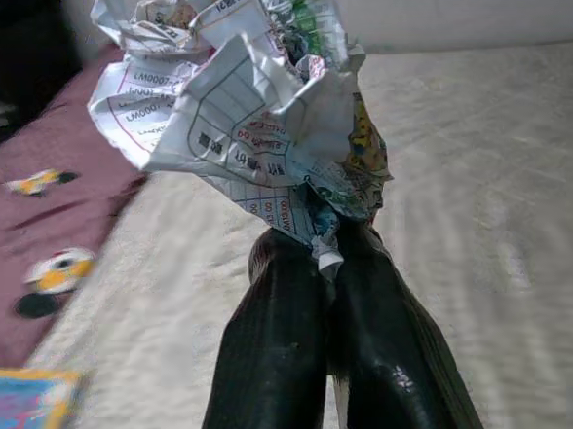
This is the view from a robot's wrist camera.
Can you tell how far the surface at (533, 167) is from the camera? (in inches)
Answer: 28 inches
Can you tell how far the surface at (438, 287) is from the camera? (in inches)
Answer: 20 inches
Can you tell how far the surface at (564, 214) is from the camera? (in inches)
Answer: 24 inches
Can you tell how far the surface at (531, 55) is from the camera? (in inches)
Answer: 42 inches
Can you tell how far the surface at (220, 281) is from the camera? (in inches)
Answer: 23 inches
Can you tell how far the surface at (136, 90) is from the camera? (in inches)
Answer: 3 inches
